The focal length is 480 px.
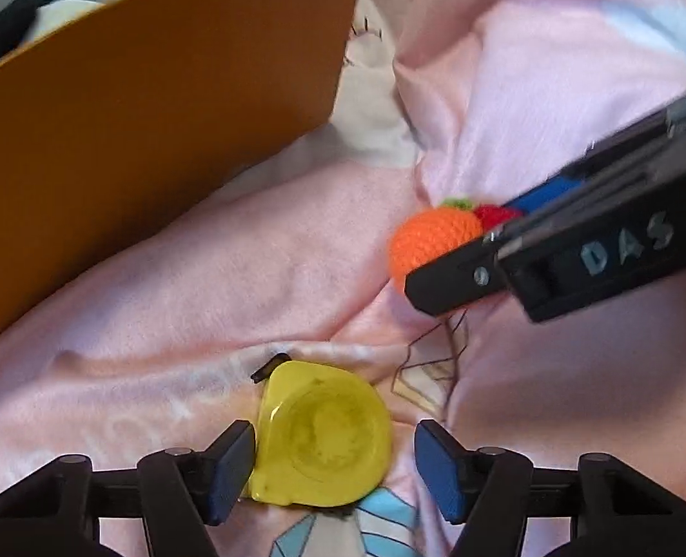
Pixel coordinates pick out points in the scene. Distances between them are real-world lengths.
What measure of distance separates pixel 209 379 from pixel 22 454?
0.078m

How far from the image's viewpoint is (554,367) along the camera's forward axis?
0.162 m

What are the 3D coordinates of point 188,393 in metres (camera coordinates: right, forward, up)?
(-0.055, 0.163, -0.041)

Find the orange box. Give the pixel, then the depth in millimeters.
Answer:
(89, 157), 145 millimeters

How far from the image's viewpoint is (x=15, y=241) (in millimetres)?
141

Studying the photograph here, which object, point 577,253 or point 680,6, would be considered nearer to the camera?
point 577,253

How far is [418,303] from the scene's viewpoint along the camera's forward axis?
0.170 meters

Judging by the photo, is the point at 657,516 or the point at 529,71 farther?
the point at 529,71

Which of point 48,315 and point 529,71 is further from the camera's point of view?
point 529,71

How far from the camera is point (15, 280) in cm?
15.3

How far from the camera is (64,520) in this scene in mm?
64

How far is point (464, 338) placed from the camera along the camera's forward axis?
0.679 ft

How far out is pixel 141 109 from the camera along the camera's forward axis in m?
0.149

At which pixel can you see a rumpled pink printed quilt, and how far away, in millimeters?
(179, 299), 183 millimeters

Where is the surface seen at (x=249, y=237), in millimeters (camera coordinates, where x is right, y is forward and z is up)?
(-40, 203, 18)

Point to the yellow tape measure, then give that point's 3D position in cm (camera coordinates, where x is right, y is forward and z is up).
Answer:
[324, 444], at (-0.6, 15.6, -5.6)

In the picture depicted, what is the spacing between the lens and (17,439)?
14.0cm

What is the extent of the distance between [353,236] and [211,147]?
7.4 centimetres

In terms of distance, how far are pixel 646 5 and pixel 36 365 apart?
380mm
